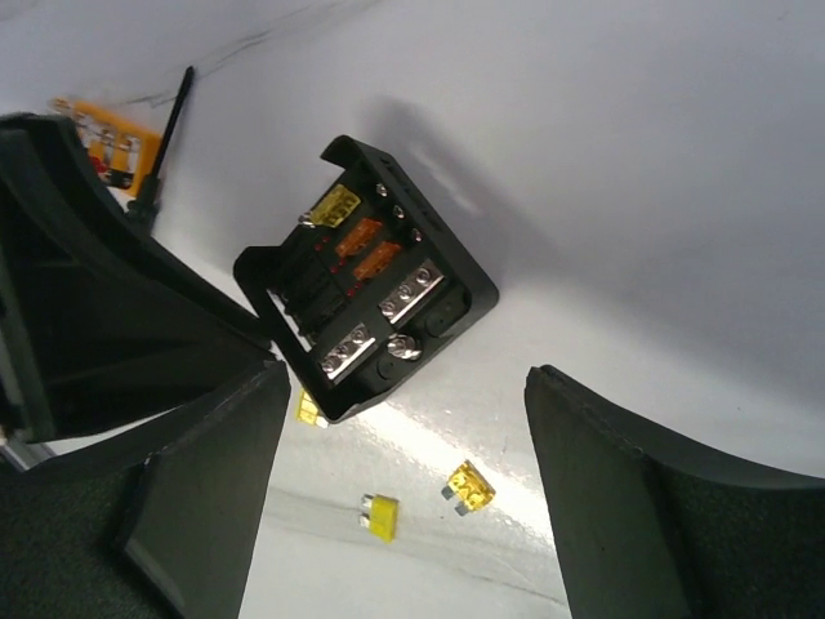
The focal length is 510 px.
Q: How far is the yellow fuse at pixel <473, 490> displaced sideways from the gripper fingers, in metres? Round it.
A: right by 0.03
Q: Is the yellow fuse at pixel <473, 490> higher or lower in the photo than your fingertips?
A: lower
